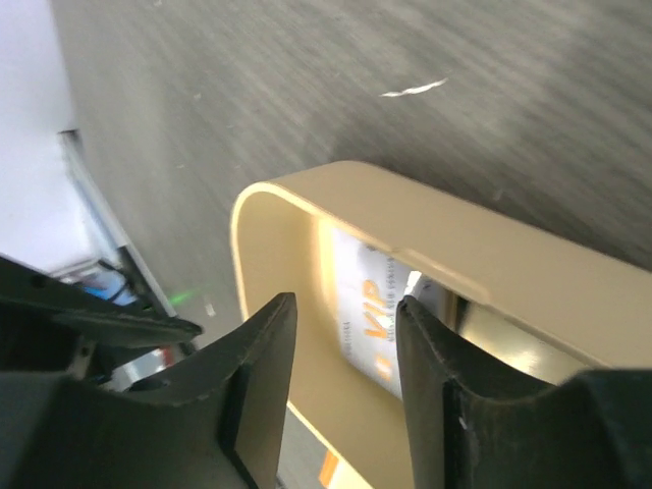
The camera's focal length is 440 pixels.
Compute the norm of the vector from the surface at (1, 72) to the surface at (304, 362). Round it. 57 cm
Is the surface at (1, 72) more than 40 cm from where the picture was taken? yes
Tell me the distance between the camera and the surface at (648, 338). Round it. 8 cm
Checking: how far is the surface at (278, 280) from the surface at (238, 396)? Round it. 11 cm
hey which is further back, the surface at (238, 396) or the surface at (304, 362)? the surface at (304, 362)
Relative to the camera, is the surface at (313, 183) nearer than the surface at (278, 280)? yes
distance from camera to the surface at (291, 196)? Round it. 13 cm
